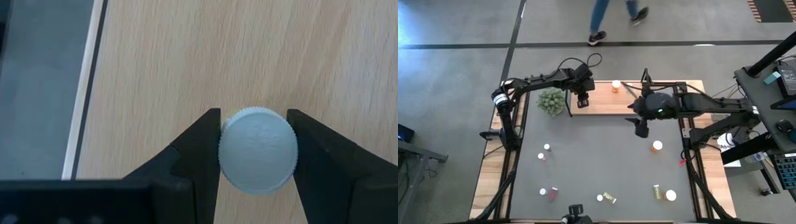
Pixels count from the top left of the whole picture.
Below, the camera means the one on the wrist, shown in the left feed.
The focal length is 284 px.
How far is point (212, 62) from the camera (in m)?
0.162
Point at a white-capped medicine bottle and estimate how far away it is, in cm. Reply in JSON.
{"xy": [257, 150], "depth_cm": 8.7}
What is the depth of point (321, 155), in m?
0.074
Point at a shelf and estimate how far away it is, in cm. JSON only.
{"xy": [296, 16], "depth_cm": 15.5}
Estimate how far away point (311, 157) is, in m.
0.081
